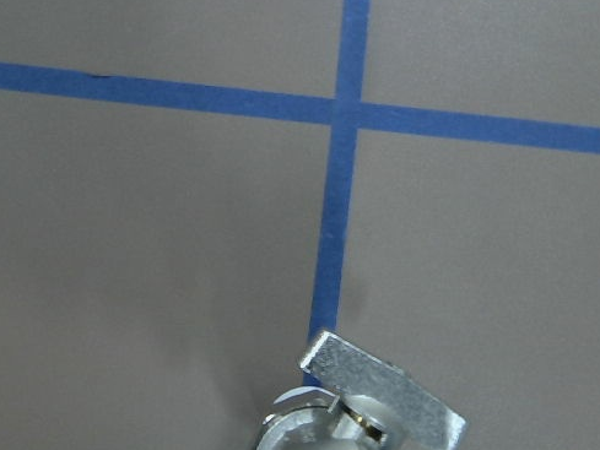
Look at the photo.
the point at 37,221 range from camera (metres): 0.21
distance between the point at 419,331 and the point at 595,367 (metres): 0.07
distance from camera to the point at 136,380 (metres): 0.21
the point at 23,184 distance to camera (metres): 0.21
